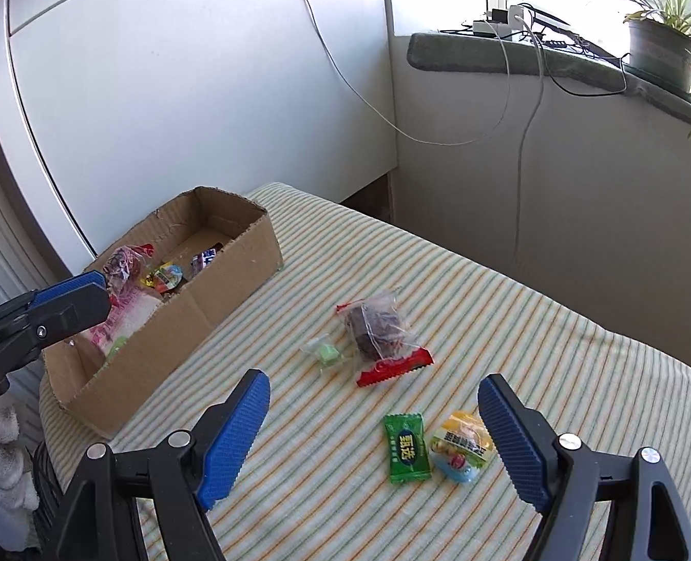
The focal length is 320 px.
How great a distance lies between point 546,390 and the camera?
18.0 cm

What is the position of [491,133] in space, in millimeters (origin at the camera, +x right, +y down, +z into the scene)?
(253, -265, 475)

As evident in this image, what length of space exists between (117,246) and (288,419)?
0.287 metres

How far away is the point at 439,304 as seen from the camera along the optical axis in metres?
0.250

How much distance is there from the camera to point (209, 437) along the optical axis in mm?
71

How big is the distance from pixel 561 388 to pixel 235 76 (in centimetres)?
49.9

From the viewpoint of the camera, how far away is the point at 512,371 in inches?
7.72

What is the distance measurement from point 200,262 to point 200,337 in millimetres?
83

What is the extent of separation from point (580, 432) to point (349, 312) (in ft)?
0.637

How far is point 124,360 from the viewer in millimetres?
192

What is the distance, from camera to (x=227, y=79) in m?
0.343

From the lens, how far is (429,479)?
0.518 ft

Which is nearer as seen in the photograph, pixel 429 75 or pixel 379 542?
pixel 379 542

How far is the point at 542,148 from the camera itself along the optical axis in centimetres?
42.0

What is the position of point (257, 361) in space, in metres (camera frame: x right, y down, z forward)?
(-0.070, 0.063, 0.238)

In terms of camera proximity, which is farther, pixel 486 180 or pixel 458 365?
pixel 486 180

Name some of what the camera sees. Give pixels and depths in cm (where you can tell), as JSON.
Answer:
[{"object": "striped tabletop", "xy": [472, 559]}, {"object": "green packet", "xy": [407, 448], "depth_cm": 17.0}, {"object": "cardboard box", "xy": [205, 323], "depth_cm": 25.4}]

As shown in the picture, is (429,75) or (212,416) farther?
(429,75)
